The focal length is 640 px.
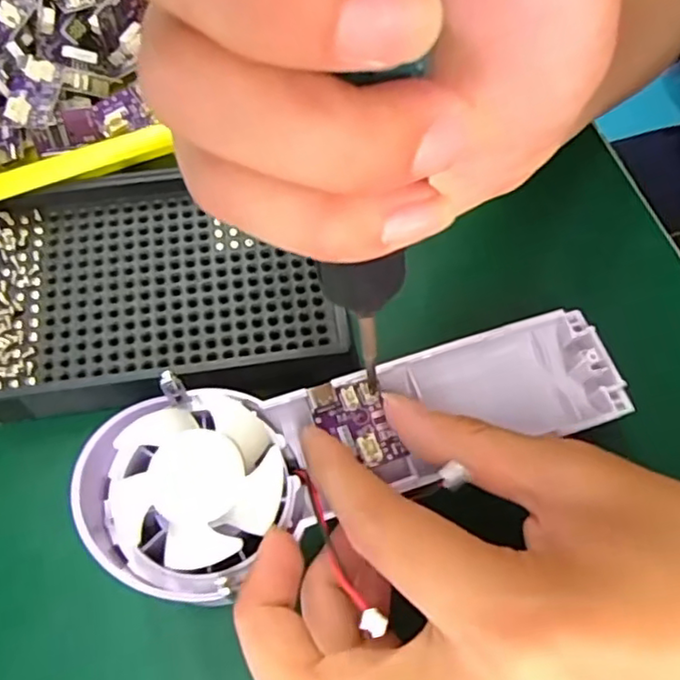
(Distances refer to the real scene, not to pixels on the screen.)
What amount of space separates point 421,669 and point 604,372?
0.411 ft

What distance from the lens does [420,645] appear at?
0.151 m

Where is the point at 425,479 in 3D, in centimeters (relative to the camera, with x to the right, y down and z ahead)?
(2.7, 4.4, 20.1)

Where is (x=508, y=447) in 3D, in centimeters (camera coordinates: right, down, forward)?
(4.8, 3.1, 18.2)

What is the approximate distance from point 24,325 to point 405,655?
0.178 m

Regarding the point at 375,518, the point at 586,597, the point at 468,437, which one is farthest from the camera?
the point at 468,437

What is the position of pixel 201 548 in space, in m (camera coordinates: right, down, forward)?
(-0.038, 0.056, 0.172)

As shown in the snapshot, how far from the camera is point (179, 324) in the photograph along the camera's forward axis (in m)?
0.239

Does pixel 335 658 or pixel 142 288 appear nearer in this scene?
pixel 335 658

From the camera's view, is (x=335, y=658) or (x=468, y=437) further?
(x=468, y=437)

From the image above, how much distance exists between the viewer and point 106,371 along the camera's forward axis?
0.231 metres

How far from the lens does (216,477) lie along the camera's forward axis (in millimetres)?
181

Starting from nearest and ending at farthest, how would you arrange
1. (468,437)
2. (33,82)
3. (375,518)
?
(375,518) → (468,437) → (33,82)

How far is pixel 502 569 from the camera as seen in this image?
0.470ft

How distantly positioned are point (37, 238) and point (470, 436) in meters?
0.186

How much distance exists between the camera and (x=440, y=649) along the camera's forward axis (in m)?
0.148

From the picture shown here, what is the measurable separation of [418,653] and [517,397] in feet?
0.356

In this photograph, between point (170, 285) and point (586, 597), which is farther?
point (170, 285)

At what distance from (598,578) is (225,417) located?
0.107 m

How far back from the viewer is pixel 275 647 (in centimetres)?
15.5

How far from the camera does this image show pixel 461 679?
14.2 centimetres

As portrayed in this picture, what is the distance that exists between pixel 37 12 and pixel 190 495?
224mm

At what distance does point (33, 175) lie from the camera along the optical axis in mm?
249
